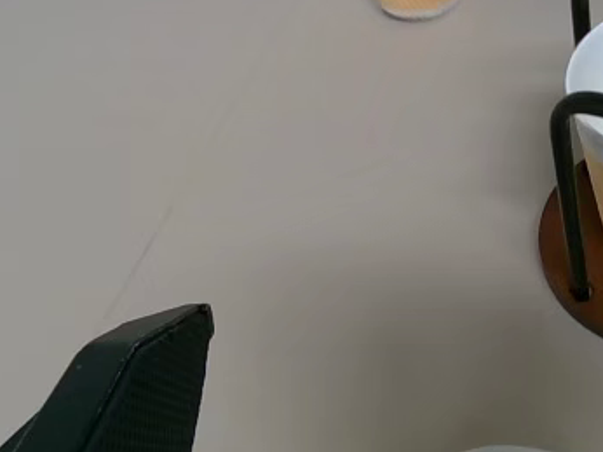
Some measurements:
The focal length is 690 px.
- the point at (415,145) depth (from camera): 35 cm
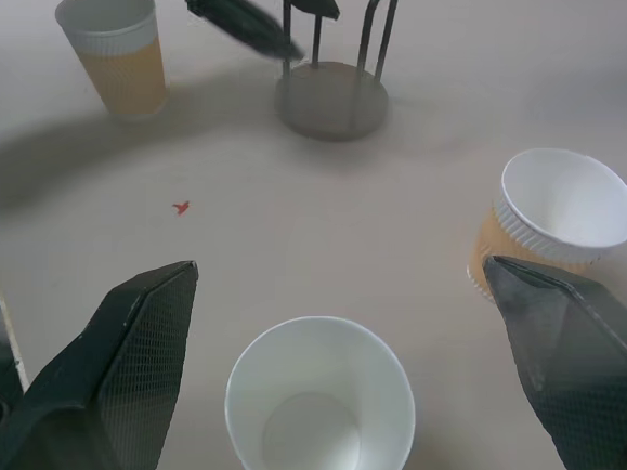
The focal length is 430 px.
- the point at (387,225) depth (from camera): 33 cm
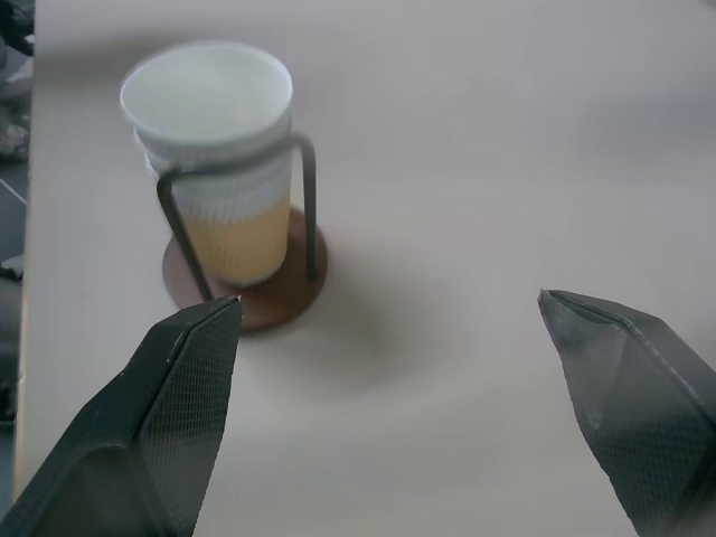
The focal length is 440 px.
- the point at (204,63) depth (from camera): 20 cm
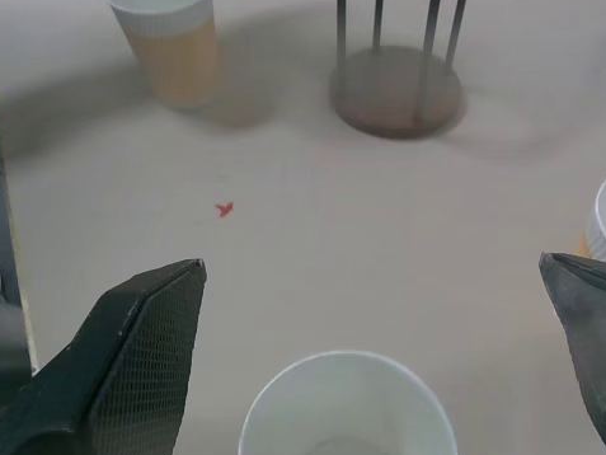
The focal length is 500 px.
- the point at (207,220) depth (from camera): 34 cm
